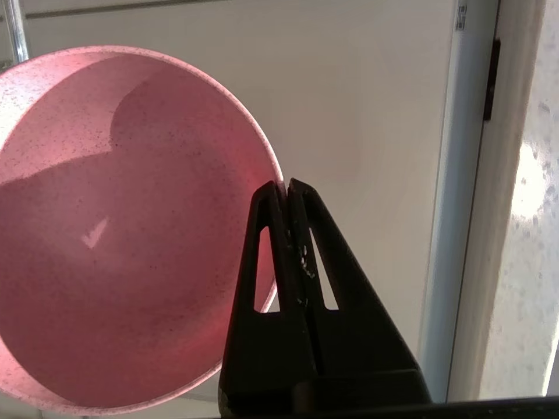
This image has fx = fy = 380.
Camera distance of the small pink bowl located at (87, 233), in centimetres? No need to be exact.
18

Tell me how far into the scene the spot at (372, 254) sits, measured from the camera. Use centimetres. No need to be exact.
26

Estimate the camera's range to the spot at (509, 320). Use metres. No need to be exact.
0.23

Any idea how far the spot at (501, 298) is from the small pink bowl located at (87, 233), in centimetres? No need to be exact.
24

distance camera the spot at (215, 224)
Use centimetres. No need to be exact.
19

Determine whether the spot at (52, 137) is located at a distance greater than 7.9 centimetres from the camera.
yes

